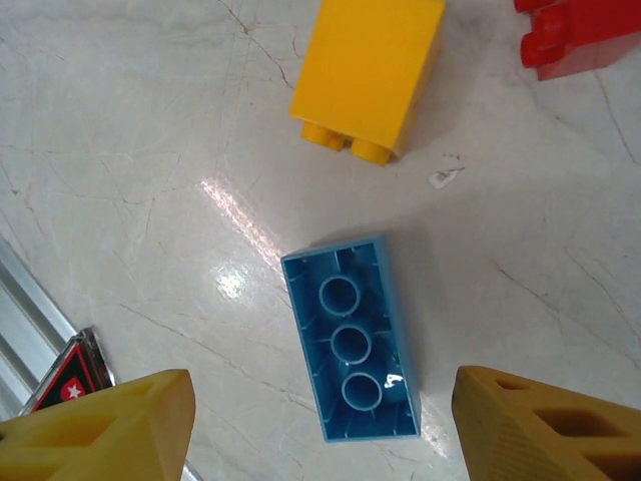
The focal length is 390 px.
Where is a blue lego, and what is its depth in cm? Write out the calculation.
Position in the image: (339, 285)
Opposite edges: (304, 355), (403, 333)
Apparent span = sqrt((403 - 304)**2 + (355 - 333)**2) = 101 px
True span ~ 3.3 cm
Distance from the camera = focal length * true span / apparent span = 390 * 3.3 / 101 = 12.7 cm
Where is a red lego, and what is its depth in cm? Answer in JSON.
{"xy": [579, 35], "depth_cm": 9.1}
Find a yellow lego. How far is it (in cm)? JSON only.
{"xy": [373, 52], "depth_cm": 10.3}
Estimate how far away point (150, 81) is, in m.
0.157
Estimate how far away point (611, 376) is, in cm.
12.6
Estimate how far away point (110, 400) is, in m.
0.074
